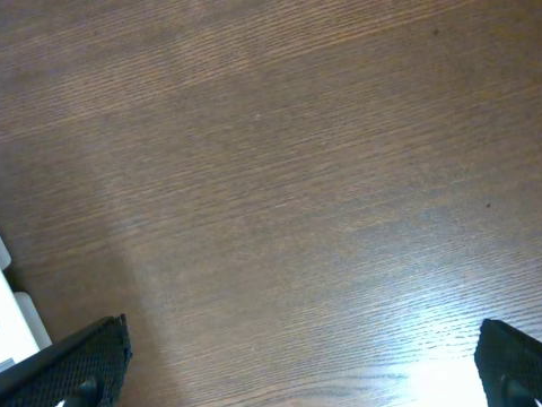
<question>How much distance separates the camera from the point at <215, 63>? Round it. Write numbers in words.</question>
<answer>Twenty-eight centimetres.</answer>
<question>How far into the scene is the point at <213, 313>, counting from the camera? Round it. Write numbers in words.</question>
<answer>Thirty centimetres.</answer>
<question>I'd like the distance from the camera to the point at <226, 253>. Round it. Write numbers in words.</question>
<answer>Twenty-nine centimetres.</answer>
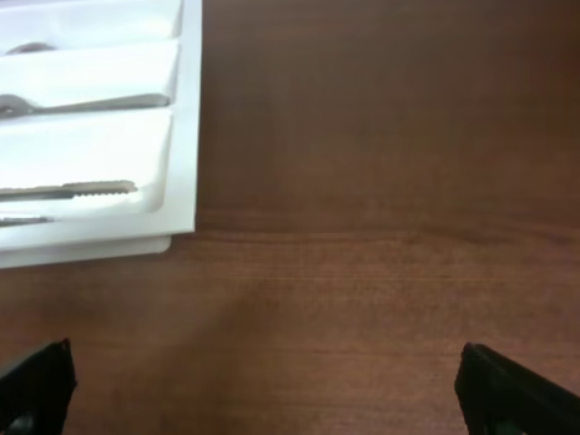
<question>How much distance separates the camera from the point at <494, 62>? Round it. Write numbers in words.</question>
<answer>Forty-one centimetres.</answer>
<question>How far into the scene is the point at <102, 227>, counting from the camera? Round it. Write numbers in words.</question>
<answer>Twenty-two centimetres.</answer>
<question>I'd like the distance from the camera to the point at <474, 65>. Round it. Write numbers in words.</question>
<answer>Forty-one centimetres.</answer>
